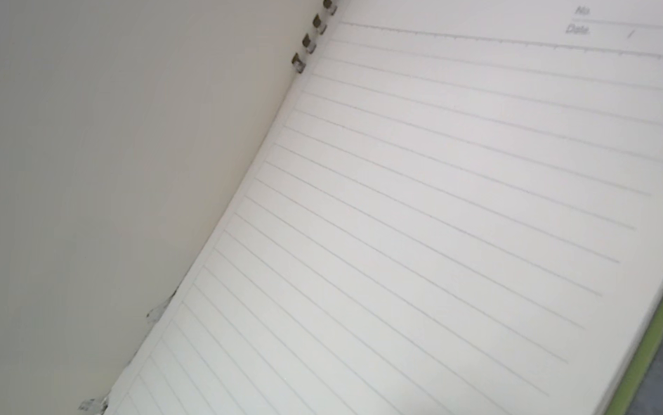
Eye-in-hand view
**Question:** How far from the camera would you say the spot at (468, 216) is? No need to be exact.
**Answer:** 13cm.

**Question:** How far from the camera would you say the spot at (641, 29) is? No need to be exact.
**Answer:** 12cm.

**Question:** How far from the camera would you say the spot at (244, 373) is? No need to be exact.
**Answer:** 17cm.

